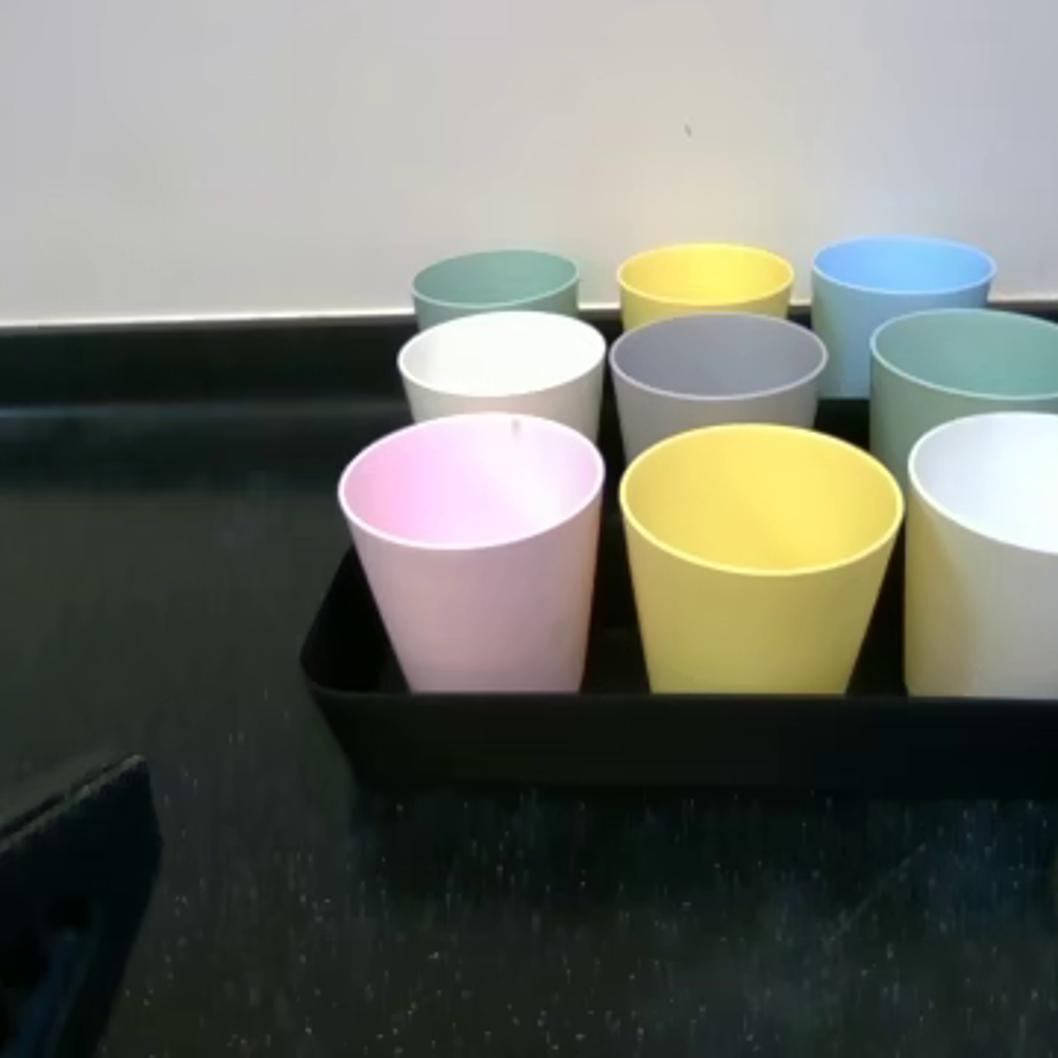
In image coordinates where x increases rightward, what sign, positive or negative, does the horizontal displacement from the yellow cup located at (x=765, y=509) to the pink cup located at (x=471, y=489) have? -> Negative.
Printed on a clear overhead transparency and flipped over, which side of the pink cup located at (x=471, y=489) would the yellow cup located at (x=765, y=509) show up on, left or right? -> Left.
